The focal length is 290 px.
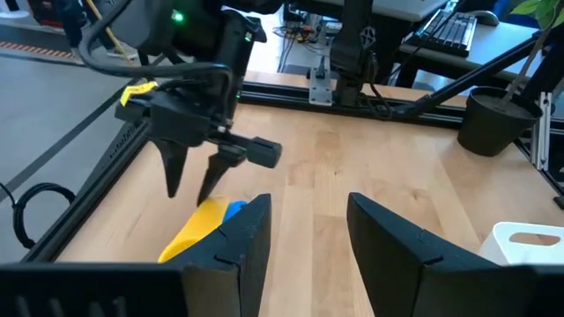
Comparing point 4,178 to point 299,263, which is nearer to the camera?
point 299,263

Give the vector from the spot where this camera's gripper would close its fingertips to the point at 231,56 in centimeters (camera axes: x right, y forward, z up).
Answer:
(-6.0, 15.7, 11.7)

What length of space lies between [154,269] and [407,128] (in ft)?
2.099

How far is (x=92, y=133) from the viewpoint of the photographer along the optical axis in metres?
1.830

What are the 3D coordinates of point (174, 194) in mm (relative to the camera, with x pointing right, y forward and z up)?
(-129, 334, -39)

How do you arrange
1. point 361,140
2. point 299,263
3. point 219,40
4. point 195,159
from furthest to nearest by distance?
1. point 361,140
2. point 195,159
3. point 299,263
4. point 219,40

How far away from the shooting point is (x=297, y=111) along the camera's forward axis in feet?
2.031

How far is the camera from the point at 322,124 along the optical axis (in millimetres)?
587

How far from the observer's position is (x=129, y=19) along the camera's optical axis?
8.67 inches

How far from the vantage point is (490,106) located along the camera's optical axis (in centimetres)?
52.9

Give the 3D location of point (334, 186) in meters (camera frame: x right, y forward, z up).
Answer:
(0.080, 0.456, -0.040)

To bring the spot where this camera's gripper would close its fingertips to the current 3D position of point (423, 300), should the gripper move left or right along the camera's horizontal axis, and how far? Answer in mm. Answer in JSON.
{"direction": "right", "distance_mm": 19}

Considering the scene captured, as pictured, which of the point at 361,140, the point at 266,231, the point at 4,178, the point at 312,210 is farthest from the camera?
the point at 4,178

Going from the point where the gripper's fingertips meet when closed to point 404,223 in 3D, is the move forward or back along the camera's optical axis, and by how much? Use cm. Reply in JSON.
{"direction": "back", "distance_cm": 3.1}

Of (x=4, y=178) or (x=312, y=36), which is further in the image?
(x=312, y=36)

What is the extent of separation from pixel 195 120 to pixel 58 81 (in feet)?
9.071

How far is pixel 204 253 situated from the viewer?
6.3 cm

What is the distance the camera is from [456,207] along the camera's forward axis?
442 millimetres

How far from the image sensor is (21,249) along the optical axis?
1.183m

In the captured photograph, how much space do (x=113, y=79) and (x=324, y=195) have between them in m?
2.576

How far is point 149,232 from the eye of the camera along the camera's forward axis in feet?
1.200

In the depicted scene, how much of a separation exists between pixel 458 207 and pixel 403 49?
0.558 metres

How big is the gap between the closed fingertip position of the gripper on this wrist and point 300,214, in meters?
0.305

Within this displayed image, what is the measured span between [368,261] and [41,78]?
306.7cm

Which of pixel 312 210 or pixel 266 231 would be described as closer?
pixel 266 231

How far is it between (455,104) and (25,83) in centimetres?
294.8

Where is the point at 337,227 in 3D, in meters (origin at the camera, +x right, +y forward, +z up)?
(0.073, 0.396, -0.092)
